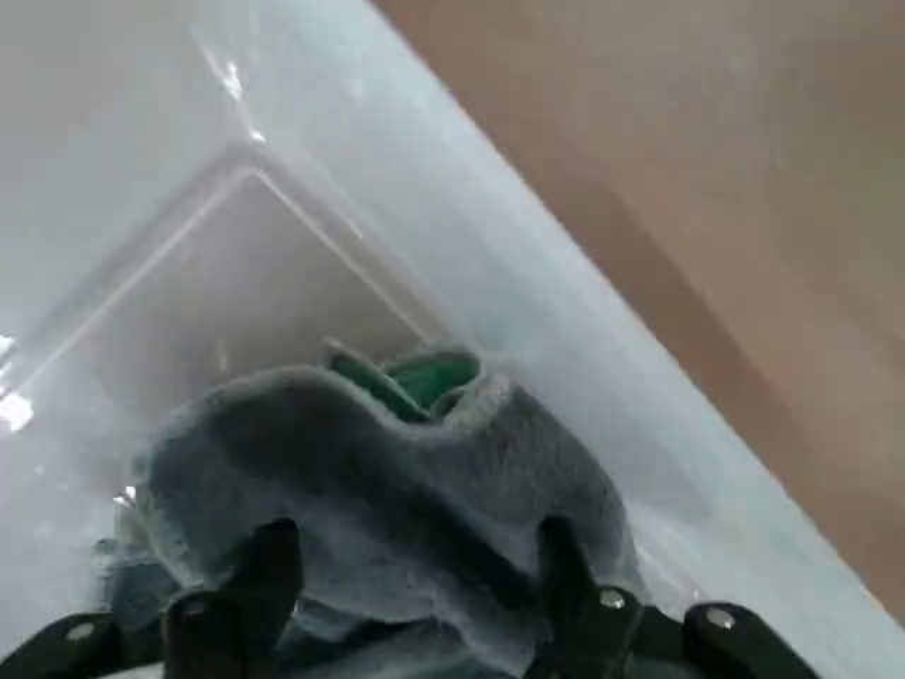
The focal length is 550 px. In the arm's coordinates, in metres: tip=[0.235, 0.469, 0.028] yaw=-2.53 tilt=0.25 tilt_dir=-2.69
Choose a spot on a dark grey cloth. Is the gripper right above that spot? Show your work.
Dark grey cloth: at (396, 487)
Going straight down, the gripper lands at: (424, 533)
Error right in the image ≈ -0.009 m
Error up in the image ≈ 0.022 m
Image right, in the arm's axes = (cos(yaw), sin(yaw)) = (cos(-2.53), sin(-2.53)) = (-0.819, -0.574)
Image up, in the arm's axes = (-sin(yaw), cos(yaw)) = (0.574, -0.819)
Move = error right × image right + error up × image up = -0.009 × (-0.819, -0.574) + 0.022 × (0.574, -0.819) = (0.020, -0.013) m
New position = tip + move = (0.235, 0.469) + (0.020, -0.013) = (0.255, 0.456) m
Length of the move = √(0.020² + (-0.013)²) = 0.024 m
Lined up (within 0.02 m)? 0.024 ≥ 0.02, so no
